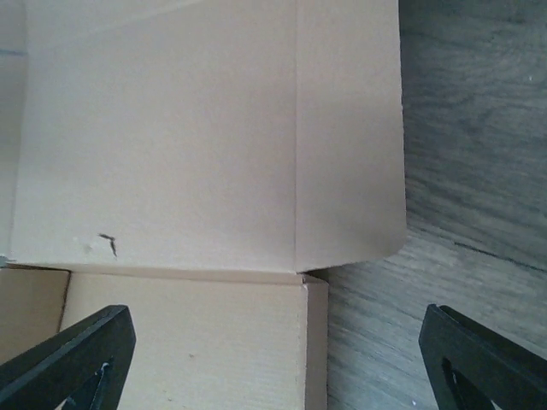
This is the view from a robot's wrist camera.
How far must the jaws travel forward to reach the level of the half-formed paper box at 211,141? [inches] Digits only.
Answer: 5.2
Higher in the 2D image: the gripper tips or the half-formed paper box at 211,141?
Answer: the half-formed paper box at 211,141
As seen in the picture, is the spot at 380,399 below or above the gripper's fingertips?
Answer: below
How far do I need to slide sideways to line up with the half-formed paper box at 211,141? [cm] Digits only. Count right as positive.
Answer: -4.1
